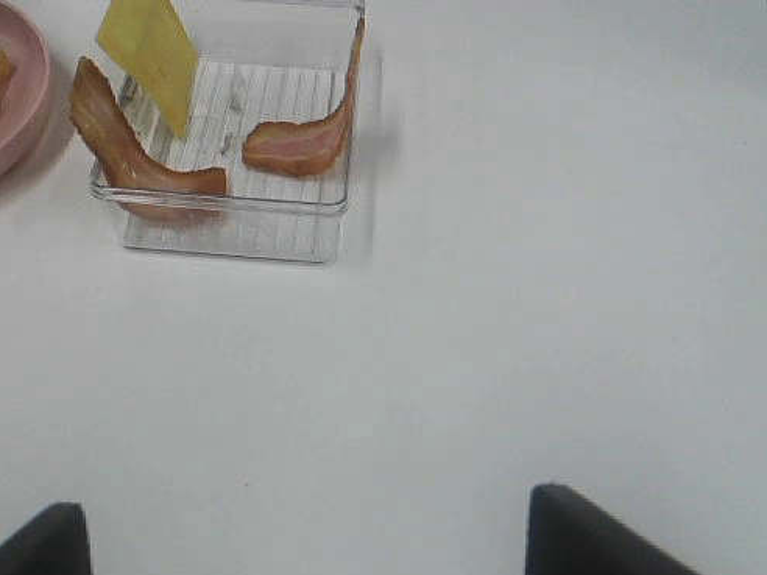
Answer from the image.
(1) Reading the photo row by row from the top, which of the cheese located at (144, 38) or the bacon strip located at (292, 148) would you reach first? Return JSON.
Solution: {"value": "the cheese"}
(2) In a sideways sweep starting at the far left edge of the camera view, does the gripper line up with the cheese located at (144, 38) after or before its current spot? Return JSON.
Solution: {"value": "before"}
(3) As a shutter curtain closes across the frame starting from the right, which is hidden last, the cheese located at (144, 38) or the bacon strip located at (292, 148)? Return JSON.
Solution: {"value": "the cheese"}
